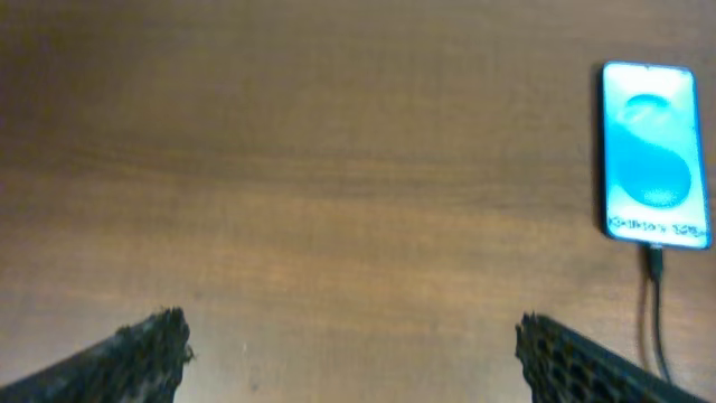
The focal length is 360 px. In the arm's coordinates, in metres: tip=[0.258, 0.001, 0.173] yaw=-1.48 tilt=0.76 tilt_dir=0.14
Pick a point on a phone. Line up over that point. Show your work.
Phone: pixel (655, 202)
Spot straight below the gripper: (367, 321)
Error right in the image ≈ 0.227 m
Error up in the image ≈ 0.091 m
Image right, in the arm's axes = (cos(yaw), sin(yaw)) = (cos(-1.48), sin(-1.48)) = (0.091, -0.996)
Image up, in the arm's axes = (-sin(yaw), cos(yaw)) = (0.996, 0.091)
Move = error right × image right + error up × image up = 0.227 × (0.091, -0.996) + 0.091 × (0.996, 0.091) = (0.111, -0.218) m
Goal = tip + move = (0.258, 0.001) + (0.111, -0.218) = (0.369, -0.217) m
Distance to move = √(0.111² + (-0.218)²) = 0.245 m
Already lined up (within 0.02 m)? 0.245 ≥ 0.02, so no
